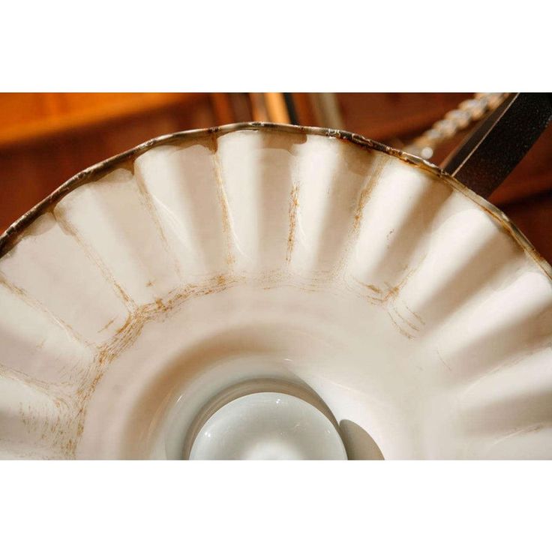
In reality, the metal chain is 0.015 metres wide.
